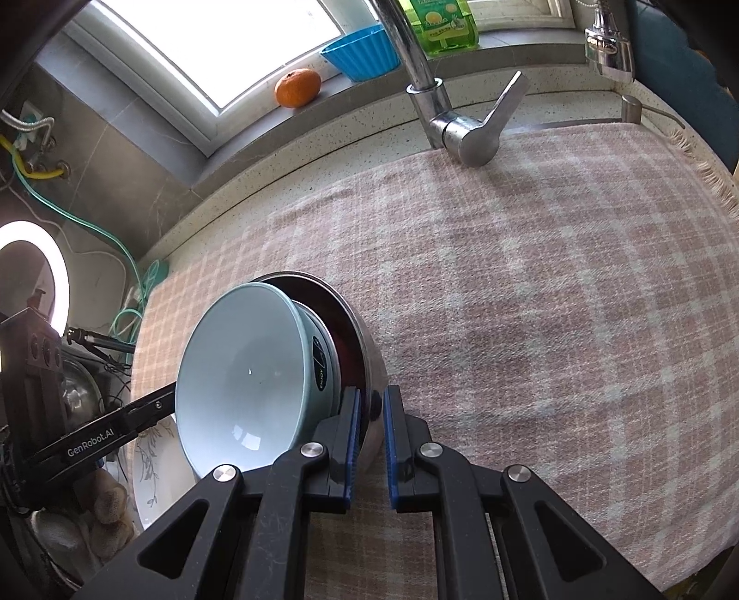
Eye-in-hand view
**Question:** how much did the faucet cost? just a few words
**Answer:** can't tell from a photo

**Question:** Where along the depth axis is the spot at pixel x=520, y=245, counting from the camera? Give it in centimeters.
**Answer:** 18.0 centimeters.

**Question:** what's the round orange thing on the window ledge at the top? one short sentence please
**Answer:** it looks like a small orange citrus fruit, such as a tangerine.

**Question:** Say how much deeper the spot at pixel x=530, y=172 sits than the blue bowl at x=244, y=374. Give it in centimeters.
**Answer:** 5.1 centimeters.

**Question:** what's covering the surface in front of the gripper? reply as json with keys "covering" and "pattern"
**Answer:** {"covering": "cloth", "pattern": "checked"}

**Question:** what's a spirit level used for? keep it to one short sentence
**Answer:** it's used to check whether a surface is perfectly horizontal or vertical.

